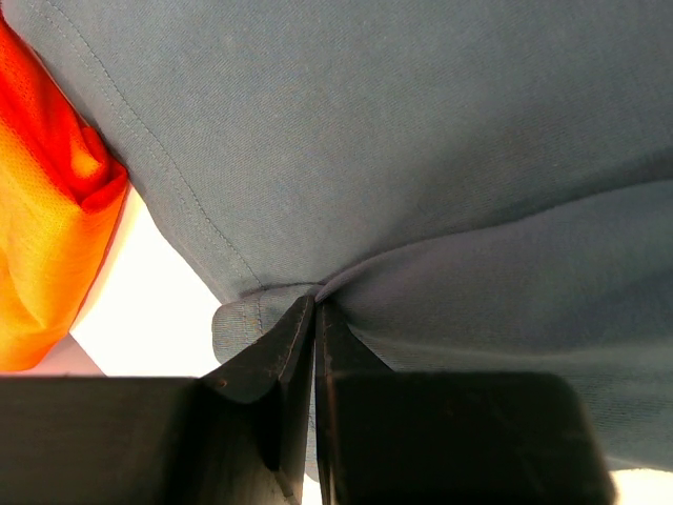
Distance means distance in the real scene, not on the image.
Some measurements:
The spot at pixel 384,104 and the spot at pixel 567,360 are 8.2 centimeters apart.
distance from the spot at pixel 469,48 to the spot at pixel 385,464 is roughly 9.0 centimeters
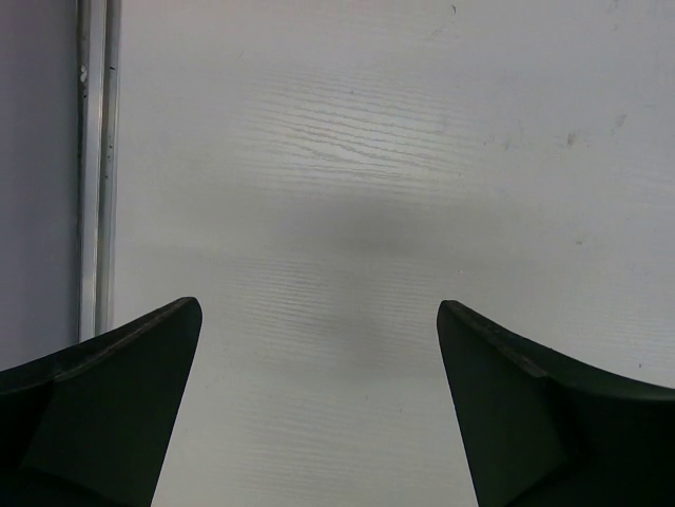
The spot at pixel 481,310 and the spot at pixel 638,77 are 16.3 centimeters apart.
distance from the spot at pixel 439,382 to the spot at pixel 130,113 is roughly 26.4 centimeters
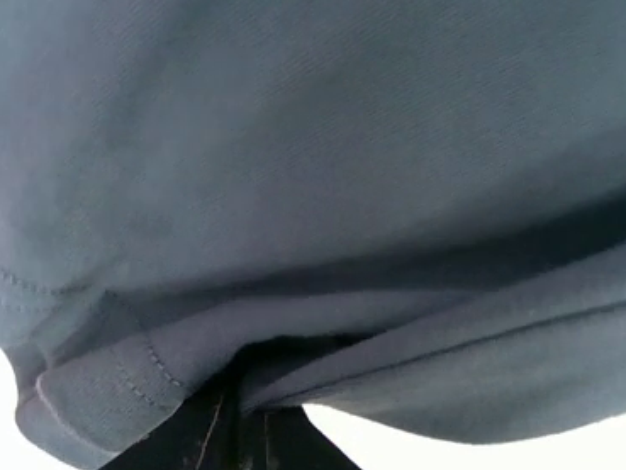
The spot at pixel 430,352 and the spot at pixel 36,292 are 8.4 centimeters apart.
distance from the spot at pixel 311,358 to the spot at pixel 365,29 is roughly 6.5 centimeters
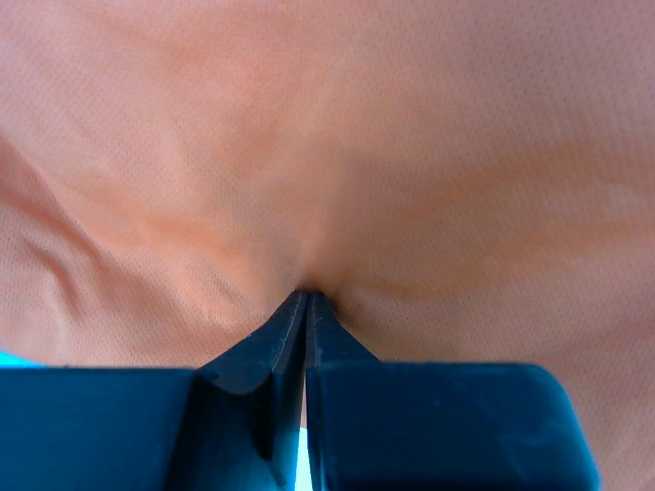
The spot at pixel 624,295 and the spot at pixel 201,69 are 14.1 centimeters apart.
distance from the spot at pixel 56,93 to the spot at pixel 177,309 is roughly 8.3 centimeters
